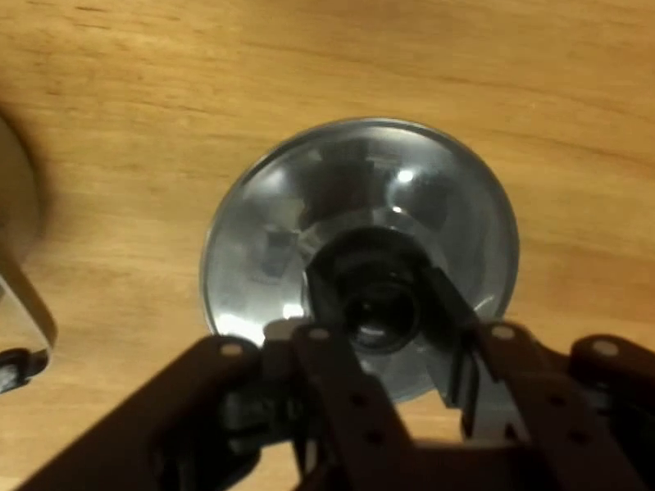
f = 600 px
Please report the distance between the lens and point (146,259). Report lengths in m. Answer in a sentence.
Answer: Point (146,259) has a depth from the camera of 0.279 m.
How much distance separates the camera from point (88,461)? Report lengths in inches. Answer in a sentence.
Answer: In this image, the depth of point (88,461) is roughly 3.4 in.
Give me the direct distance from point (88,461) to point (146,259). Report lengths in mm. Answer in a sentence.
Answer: The estimated distance from point (146,259) to point (88,461) is 201 mm.
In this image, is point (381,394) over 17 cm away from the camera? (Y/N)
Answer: N
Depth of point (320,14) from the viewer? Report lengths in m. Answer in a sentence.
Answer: Looking through the camera, point (320,14) is about 0.237 m away.
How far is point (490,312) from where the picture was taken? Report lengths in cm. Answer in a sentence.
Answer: The distance from the camera to point (490,312) is 19.2 cm.
